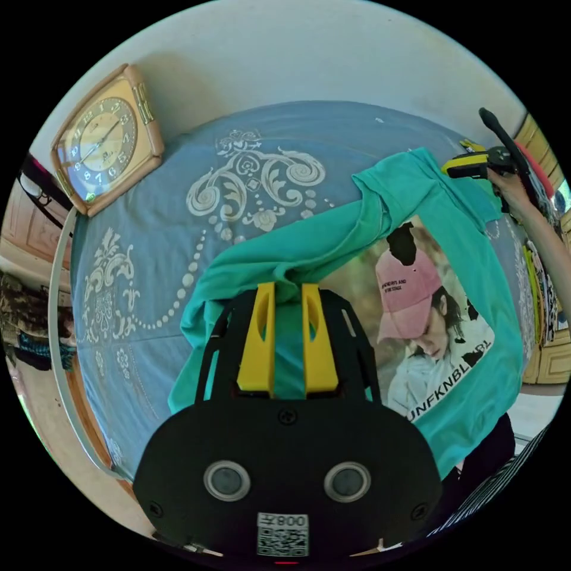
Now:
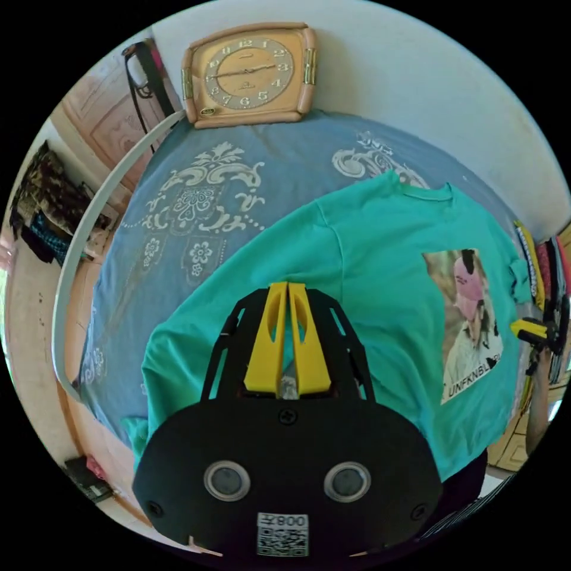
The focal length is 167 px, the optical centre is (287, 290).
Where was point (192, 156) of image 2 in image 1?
[93, 254]
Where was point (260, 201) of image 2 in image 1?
[137, 295]
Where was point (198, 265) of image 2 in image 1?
[126, 370]
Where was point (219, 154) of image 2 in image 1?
[106, 246]
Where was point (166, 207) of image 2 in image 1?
[92, 319]
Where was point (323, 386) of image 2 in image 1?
on the gripper
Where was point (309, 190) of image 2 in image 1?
[167, 260]
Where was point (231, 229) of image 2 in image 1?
[128, 332]
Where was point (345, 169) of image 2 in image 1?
[198, 207]
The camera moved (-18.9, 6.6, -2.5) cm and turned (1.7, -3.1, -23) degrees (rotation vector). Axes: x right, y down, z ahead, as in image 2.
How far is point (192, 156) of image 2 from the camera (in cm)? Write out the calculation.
In image 1: (93, 254)
Lens distortion: too large to triangulate
Depth ≈ 30.6 cm
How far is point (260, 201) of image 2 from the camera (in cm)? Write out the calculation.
In image 1: (137, 295)
Lens distortion: too large to triangulate
Depth ≈ 26.1 cm
